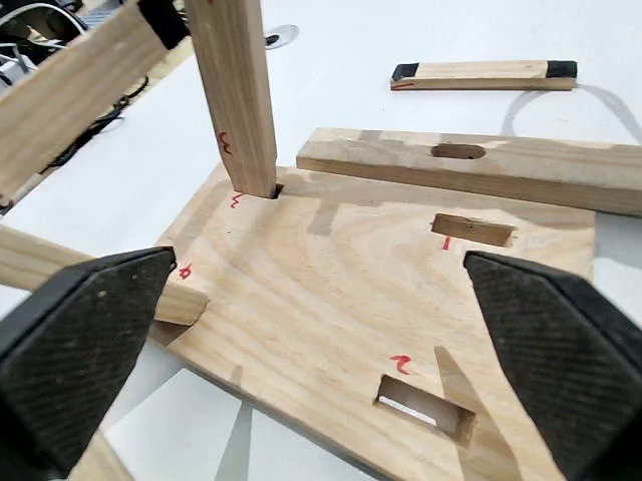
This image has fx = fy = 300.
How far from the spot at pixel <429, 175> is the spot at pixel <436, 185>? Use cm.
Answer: Just about 0.8 cm.
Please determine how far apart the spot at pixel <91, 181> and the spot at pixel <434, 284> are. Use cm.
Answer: I get 34.4 cm.
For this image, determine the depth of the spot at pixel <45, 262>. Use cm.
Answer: I'd say 11.2 cm.
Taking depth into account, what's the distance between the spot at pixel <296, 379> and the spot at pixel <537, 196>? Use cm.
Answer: Around 15.9 cm, point to point.
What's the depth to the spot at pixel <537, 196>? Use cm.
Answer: About 16.7 cm from the camera.
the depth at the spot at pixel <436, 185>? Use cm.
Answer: Looks like 18.6 cm.
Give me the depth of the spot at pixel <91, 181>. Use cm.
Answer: Approximately 31.2 cm.
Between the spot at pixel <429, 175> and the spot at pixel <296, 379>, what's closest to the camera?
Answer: The spot at pixel <296, 379> is closer to the camera.
